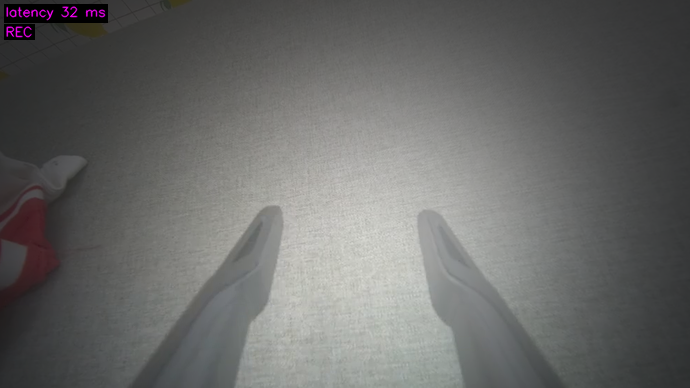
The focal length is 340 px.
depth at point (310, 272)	14.1 centimetres.
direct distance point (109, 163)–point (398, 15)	19.9 centimetres.
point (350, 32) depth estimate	21.1 centimetres.
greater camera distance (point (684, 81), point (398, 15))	Point (398, 15).
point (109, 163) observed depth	20.7 centimetres.
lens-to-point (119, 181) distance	19.7 centimetres.
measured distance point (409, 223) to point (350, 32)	13.4 centimetres.
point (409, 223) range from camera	14.1 centimetres.
